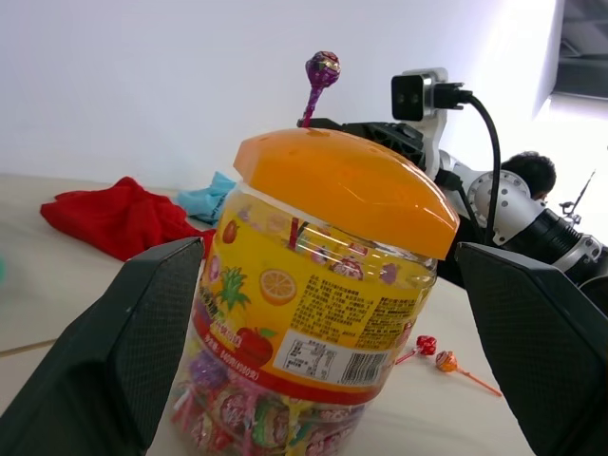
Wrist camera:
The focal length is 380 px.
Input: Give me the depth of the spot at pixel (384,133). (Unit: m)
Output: 0.302 m
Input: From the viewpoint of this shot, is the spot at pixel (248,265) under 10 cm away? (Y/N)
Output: N
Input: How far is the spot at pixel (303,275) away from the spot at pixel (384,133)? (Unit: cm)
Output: 18.0 cm
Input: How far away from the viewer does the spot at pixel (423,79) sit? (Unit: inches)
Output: 11.5 in
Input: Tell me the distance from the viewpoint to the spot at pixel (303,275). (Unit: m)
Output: 0.166 m
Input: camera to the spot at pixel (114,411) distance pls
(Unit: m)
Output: 0.062 m
